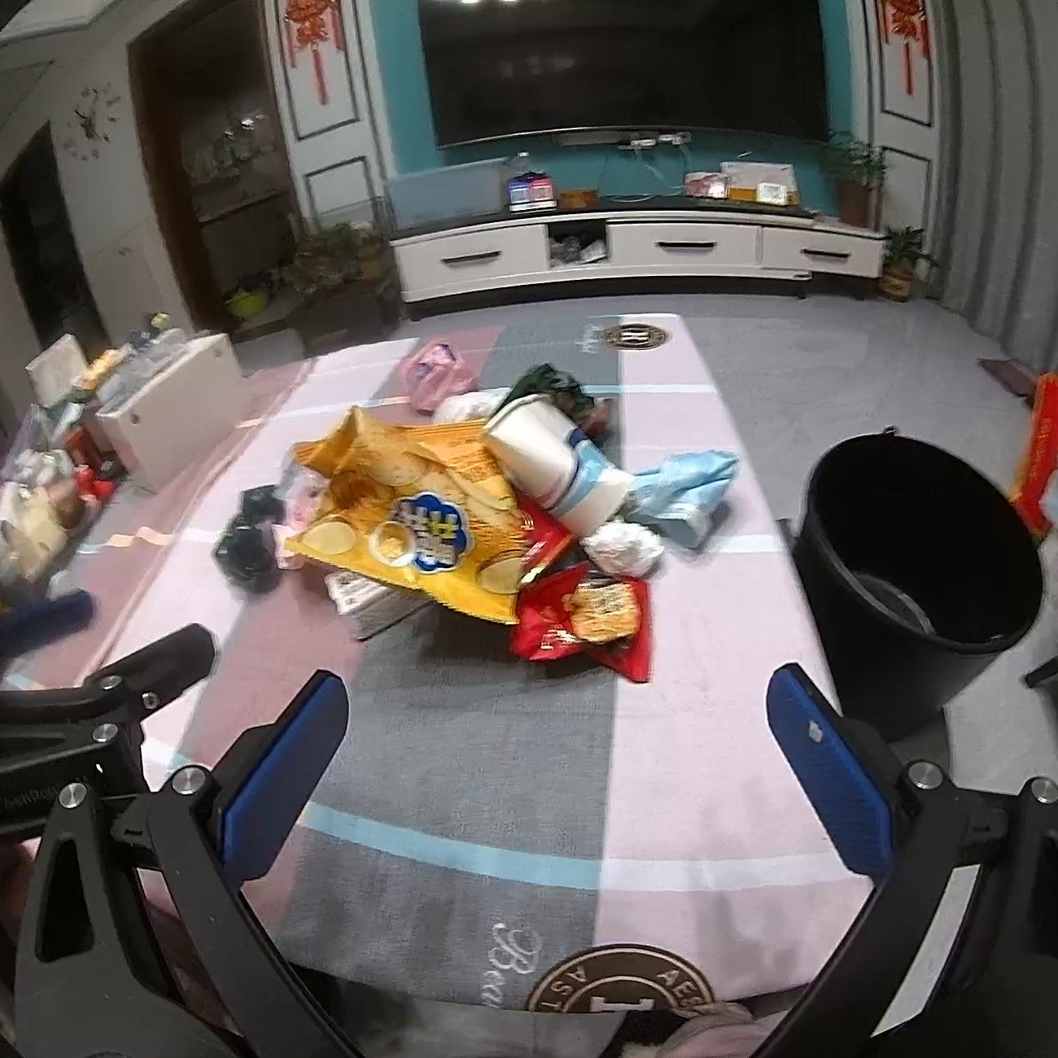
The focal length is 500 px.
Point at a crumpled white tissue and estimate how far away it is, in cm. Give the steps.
Position in the image: (621, 545)
Edges: (611, 574), (632, 525)
Size in pixels = sqrt((632 - 611)**2 + (574 - 525)**2) = 53 px
Actual size ~ 3.2 cm
Depth = focal length * actual size / size in pixels = 500 * 3.2 / 53 = 30.2 cm
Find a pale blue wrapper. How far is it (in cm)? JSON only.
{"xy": [682, 488], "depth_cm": 30.7}
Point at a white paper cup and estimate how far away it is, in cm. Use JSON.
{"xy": [552, 464], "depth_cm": 27.7}
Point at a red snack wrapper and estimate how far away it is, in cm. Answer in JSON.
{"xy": [584, 622], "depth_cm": 26.5}
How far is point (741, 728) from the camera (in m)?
0.233
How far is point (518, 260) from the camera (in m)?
1.740
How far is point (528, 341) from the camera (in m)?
0.591
